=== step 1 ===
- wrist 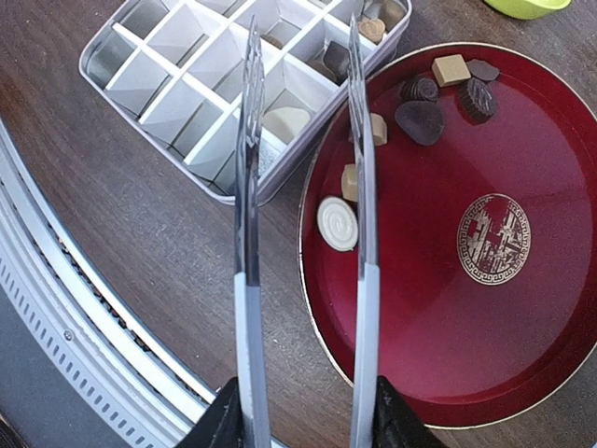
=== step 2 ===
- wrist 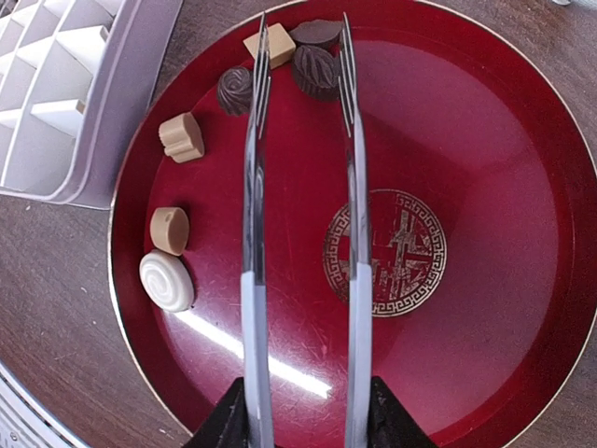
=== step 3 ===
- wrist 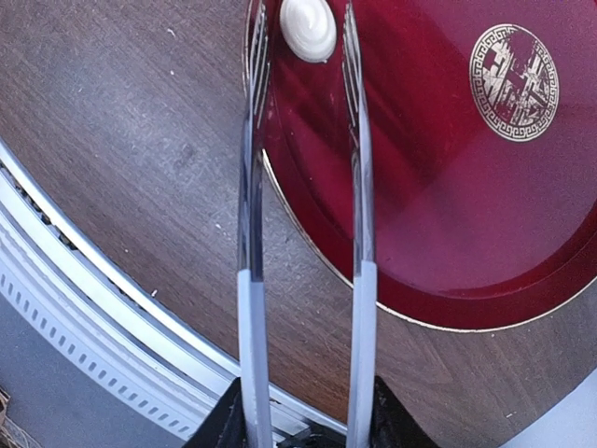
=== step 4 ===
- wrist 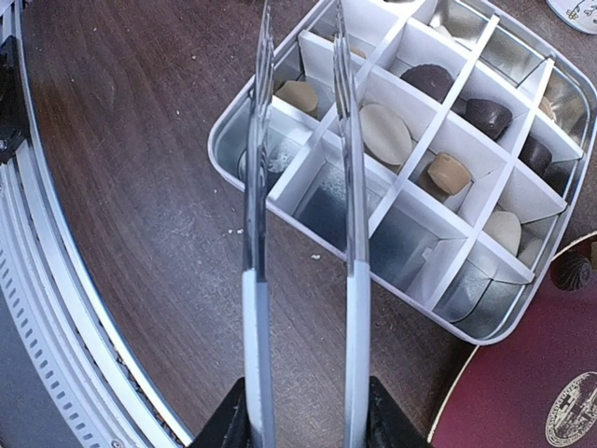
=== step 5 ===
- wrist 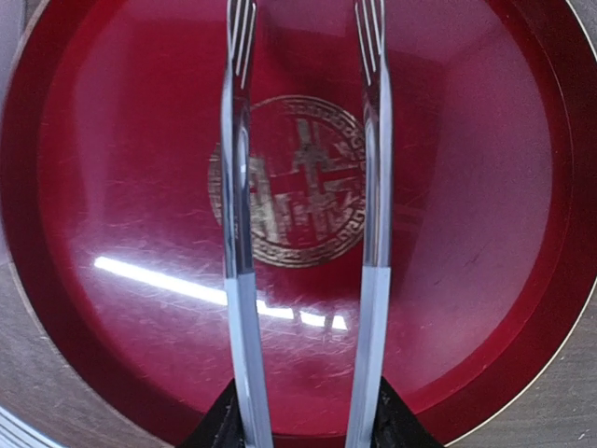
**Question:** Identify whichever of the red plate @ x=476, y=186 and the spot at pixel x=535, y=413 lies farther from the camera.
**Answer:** The spot at pixel x=535, y=413

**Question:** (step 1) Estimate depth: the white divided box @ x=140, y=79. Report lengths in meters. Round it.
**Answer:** 0.20 m

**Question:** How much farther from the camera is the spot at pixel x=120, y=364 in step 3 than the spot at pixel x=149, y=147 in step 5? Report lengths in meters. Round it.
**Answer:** 0.08 m

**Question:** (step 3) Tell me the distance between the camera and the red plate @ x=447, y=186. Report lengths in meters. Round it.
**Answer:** 0.16 m

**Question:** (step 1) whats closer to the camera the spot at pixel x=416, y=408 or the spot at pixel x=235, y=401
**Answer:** The spot at pixel x=235, y=401

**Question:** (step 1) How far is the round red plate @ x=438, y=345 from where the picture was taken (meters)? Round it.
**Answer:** 0.22 m

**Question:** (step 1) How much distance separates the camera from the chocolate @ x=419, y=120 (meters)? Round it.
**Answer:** 0.20 m

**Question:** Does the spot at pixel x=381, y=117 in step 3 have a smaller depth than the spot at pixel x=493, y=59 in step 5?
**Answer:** Nope

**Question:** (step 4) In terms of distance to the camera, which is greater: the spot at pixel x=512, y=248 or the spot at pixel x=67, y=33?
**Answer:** The spot at pixel x=67, y=33

